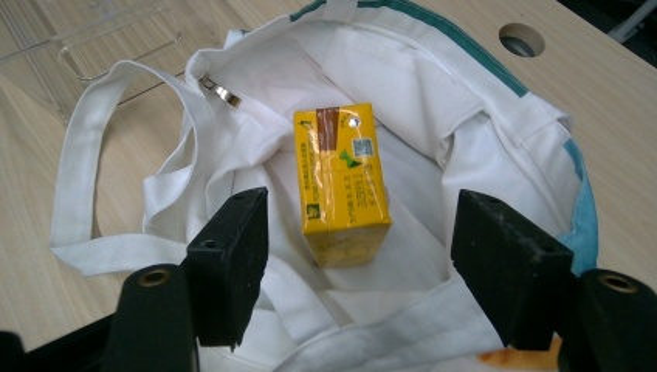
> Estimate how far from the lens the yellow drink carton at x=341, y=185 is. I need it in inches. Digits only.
6.1
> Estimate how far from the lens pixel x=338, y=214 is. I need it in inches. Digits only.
5.9
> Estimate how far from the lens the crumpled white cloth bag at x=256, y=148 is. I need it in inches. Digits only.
9.7
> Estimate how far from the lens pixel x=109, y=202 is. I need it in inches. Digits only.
10.1
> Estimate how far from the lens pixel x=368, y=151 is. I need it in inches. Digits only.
6.3
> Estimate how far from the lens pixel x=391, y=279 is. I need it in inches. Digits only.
9.6
